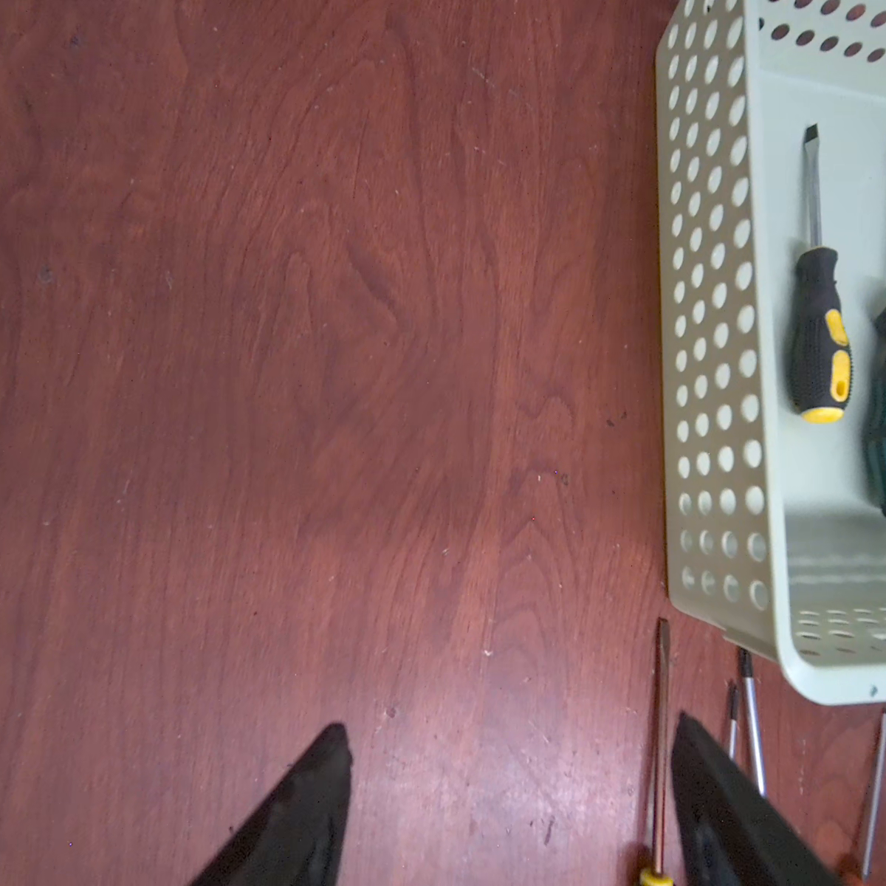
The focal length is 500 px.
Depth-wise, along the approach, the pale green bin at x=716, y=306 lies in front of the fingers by 5.3 inches.
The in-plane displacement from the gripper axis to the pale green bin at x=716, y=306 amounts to 3.2 inches to the right and 1.9 inches up.
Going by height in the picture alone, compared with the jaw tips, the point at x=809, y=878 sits lower.
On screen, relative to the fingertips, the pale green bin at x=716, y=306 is higher.
